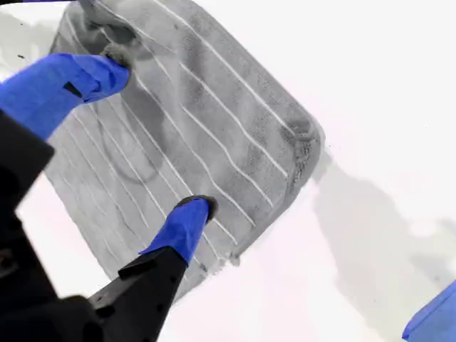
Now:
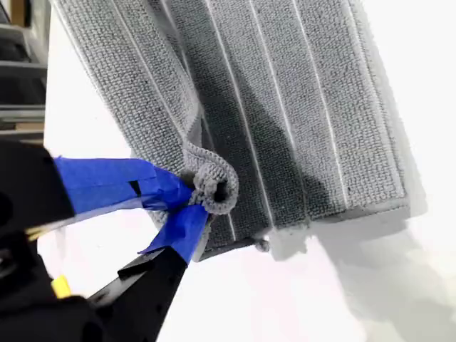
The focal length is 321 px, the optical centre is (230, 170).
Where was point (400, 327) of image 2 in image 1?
out of view
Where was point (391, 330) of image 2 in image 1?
out of view
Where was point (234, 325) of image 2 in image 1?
out of view
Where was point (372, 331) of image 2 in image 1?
out of view
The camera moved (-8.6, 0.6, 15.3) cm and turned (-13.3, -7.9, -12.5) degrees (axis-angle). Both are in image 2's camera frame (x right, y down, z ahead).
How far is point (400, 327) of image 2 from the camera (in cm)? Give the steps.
Match in image 1: out of view, so can't triangulate
Depth: about 17.4 cm
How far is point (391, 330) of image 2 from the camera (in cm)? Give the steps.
Match in image 1: out of view, so can't triangulate
Depth: about 17.7 cm
